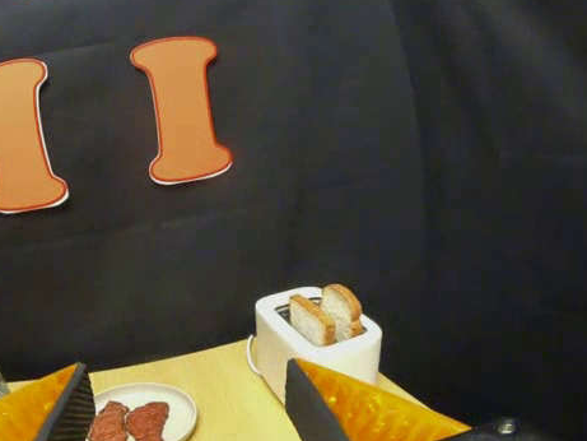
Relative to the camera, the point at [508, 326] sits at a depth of 799 mm.
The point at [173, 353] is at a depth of 830 mm.
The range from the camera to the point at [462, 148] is 853 mm.
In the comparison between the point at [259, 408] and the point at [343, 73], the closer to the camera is the point at [259, 408].
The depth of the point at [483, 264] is 854 mm.
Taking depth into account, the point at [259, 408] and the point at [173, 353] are 310 mm apart.
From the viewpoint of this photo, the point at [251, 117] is 789 mm away.
